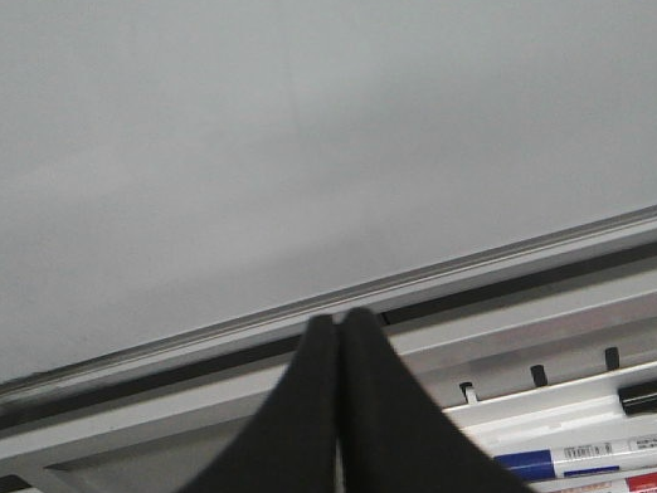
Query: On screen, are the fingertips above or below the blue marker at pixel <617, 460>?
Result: Above.
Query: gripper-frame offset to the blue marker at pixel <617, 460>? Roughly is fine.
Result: Right: 14 centimeters, then down: 17 centimeters, then forward: 14 centimeters.
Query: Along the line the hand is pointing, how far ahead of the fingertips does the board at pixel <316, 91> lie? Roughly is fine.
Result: 13 centimeters.
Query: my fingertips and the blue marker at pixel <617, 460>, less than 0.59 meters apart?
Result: Yes.
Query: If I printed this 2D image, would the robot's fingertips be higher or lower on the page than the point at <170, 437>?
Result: Higher.
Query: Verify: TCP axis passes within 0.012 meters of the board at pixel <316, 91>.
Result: No.
